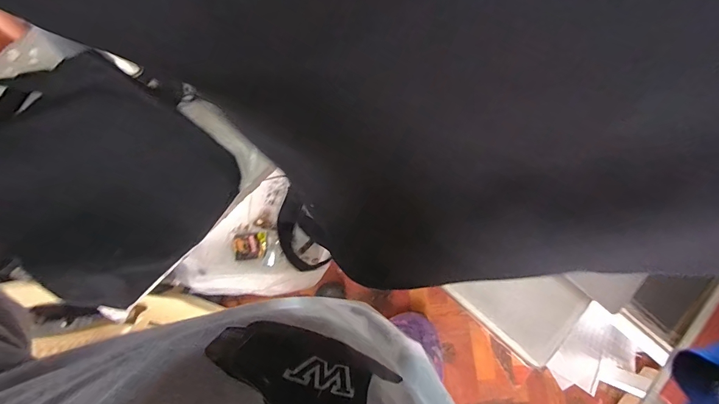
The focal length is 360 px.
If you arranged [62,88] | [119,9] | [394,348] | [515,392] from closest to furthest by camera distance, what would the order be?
[119,9] < [394,348] < [62,88] < [515,392]

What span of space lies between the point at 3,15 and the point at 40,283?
4.277 ft

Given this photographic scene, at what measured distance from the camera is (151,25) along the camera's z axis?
9.95 inches

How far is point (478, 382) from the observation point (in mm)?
1391

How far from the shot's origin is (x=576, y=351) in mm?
1040

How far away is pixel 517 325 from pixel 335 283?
0.918 meters

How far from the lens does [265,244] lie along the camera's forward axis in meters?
1.083

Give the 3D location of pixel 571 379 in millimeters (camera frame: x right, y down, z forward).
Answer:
(603, 505, 1018)

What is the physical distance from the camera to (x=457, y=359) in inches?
55.81

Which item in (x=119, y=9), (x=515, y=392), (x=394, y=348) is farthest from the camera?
(x=515, y=392)

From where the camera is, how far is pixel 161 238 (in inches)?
28.84

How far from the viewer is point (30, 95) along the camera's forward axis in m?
0.757

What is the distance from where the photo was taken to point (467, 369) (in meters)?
1.408

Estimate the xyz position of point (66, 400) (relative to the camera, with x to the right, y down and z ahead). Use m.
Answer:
(-0.171, 0.116, 0.208)

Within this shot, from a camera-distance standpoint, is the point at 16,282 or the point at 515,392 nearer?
the point at 16,282

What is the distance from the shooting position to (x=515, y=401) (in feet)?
4.331

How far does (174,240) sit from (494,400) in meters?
1.284

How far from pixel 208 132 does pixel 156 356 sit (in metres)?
0.562

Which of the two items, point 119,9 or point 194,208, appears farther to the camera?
point 194,208

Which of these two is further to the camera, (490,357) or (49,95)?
(490,357)

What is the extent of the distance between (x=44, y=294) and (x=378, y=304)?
3.353 ft

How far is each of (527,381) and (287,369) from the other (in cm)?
143.2

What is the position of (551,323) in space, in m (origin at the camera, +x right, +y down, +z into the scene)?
(0.295, 0.188, 0.550)
